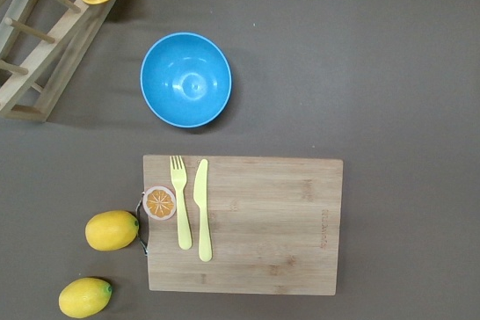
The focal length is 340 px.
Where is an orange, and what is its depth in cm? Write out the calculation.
Position in the image: (160, 204)
Edges: (159, 185), (159, 219)
Span in pixels = 219 - 185 = 34 px
Real span ≈ 5.6 cm
Distance from the camera = focal length * real span / span in pixels = 340 * 5.6 / 34 = 56.0 cm
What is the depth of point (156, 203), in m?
0.566
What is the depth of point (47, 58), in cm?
47.3
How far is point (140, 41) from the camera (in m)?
0.537
